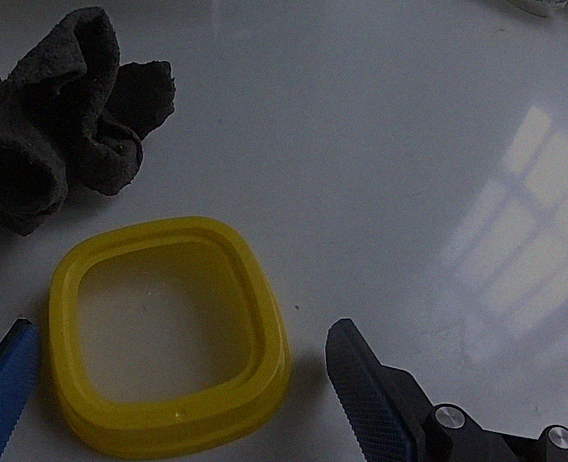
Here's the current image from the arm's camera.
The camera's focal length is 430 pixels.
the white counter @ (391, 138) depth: 19.0 centimetres.
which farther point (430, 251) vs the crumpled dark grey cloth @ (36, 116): Point (430, 251).
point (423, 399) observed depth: 8.7 centimetres.
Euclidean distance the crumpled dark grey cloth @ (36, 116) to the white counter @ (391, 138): 14.8 centimetres.
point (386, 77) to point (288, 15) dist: 7.9 centimetres.
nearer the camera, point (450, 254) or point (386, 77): Point (450, 254).
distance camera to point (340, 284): 14.3 centimetres.
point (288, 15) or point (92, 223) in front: Point (92, 223).
